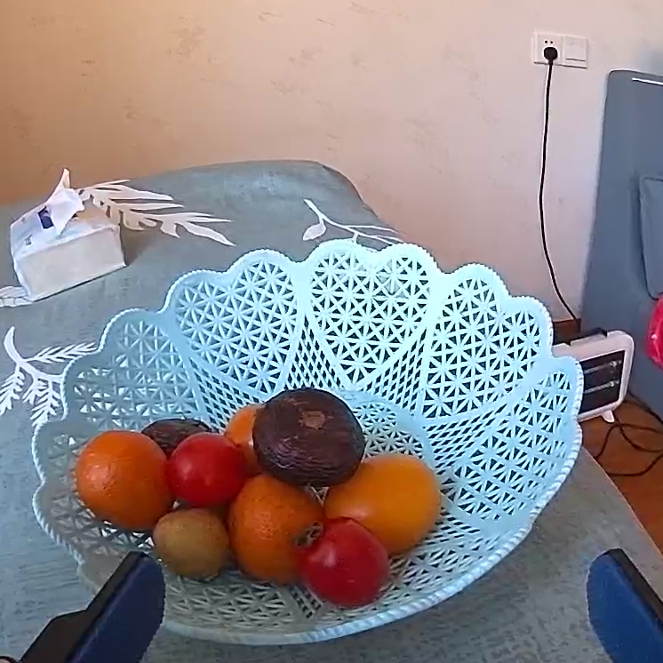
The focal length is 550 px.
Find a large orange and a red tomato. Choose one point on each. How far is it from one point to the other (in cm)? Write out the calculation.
Large orange: at (384, 501), depth ≈ 18.4 cm
Red tomato: at (205, 467), depth ≈ 18.3 cm
Offset in the image plane ≈ 6.3 cm
Depth offset = 18.4 - 18.3 = 0.1 cm
Total distance = sqrt(offset in the image plane^2 + depth offset^2) = sqrt(6.3^2 + 0.1^2) = 6.3 cm
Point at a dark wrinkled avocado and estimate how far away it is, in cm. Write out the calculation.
Position in the image: (307, 436)
Edge pixels: (252, 427), (365, 449)
Span in pixels = sqrt((365 - 252)^2 + (449 - 427)^2) = 115 px
Actual span ≈ 4.0 cm
Distance = focal length * actual span / span in pixels = 550 * 4.0 / 115 = 19.1 cm
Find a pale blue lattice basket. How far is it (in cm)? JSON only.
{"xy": [466, 356], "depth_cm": 25.3}
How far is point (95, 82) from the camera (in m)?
0.912
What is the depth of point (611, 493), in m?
0.225
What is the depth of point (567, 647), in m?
0.162
